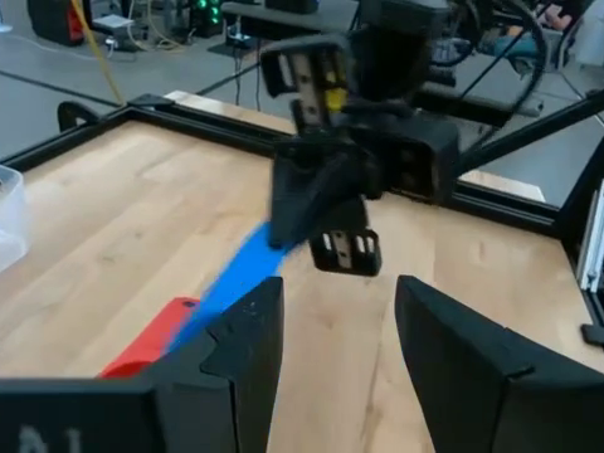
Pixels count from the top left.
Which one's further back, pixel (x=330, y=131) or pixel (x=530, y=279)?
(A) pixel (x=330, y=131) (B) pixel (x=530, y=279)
B
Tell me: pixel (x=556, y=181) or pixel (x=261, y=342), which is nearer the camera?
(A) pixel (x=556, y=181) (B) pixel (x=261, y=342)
B
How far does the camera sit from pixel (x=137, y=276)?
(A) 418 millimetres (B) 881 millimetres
A
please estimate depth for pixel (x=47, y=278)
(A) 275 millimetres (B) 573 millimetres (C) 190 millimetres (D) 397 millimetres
D
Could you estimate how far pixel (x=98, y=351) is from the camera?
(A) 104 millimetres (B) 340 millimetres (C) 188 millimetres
B
